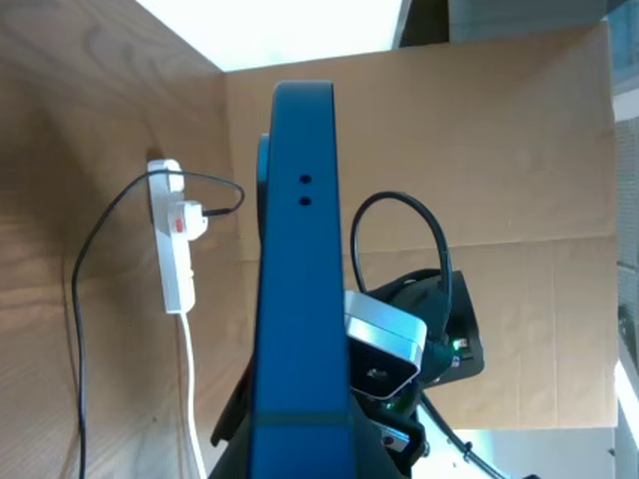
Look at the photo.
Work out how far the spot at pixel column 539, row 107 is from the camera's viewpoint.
0.956 meters
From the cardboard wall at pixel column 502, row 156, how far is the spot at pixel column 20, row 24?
0.840 meters
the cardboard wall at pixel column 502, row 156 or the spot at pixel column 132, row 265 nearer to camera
the spot at pixel column 132, row 265
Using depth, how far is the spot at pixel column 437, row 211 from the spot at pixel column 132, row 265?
0.643 meters
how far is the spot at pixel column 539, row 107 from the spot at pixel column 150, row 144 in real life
0.736 meters
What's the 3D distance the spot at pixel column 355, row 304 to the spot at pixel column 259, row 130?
0.889 meters
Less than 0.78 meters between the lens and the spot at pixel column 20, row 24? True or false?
true
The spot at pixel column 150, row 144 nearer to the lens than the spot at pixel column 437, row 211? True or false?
true
